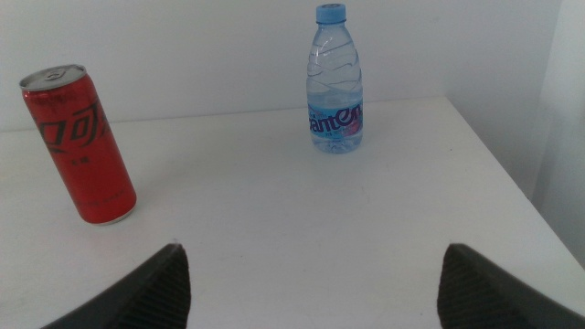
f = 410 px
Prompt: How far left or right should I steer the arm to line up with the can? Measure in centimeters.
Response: 19.4 centimeters to the left to line up with the can.

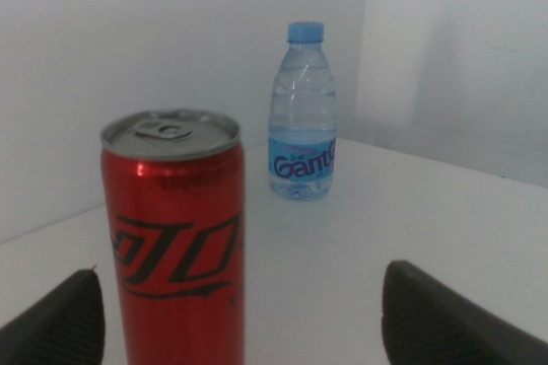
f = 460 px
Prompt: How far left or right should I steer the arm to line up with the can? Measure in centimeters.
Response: 2.3 centimeters to the left to line up with the can.

